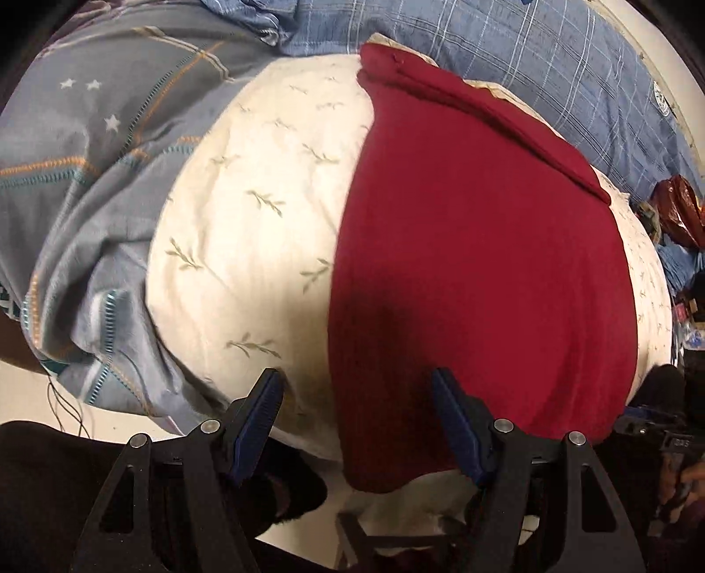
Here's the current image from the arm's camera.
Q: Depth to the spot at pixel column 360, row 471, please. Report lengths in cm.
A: 10.1
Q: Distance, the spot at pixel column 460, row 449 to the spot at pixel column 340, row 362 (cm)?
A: 6.2
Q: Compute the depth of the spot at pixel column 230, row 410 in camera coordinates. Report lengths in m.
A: 0.082
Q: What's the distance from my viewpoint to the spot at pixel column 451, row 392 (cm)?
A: 9.2
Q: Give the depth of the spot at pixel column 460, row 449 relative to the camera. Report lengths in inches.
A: 3.0
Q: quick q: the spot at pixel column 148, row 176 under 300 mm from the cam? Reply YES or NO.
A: YES
